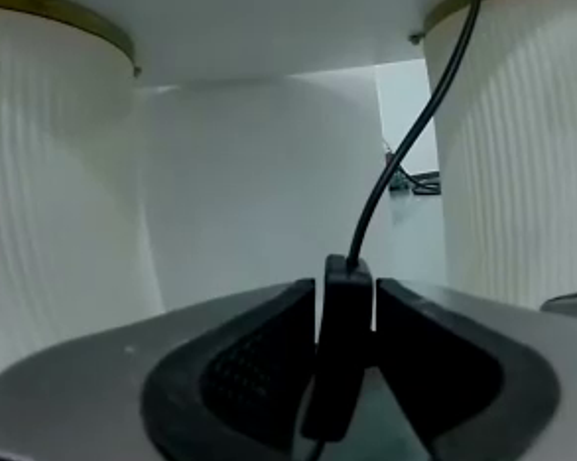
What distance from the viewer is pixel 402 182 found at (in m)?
3.117

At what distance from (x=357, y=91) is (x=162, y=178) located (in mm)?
480

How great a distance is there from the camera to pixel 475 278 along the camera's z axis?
32.7 cm

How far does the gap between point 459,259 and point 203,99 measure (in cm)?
57.4

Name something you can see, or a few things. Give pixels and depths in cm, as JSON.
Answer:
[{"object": "inline switch", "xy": [333, 359], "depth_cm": 10.8}]

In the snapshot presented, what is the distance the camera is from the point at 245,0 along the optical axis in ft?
0.802

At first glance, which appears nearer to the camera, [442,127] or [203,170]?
[442,127]

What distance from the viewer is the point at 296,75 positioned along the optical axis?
23.20 inches

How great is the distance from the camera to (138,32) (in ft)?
0.972

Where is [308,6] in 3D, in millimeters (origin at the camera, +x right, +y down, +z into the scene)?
(15, -242, 264)

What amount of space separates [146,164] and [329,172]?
0.407 m

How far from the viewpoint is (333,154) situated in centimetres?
64.1

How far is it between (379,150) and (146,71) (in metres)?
0.515

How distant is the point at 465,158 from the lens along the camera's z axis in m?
0.292

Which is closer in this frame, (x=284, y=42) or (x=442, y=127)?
(x=442, y=127)

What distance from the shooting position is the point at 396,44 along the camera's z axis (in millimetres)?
398

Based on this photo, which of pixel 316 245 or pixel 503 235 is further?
pixel 316 245

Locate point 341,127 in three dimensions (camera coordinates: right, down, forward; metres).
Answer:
(0.116, -0.227, 0.625)
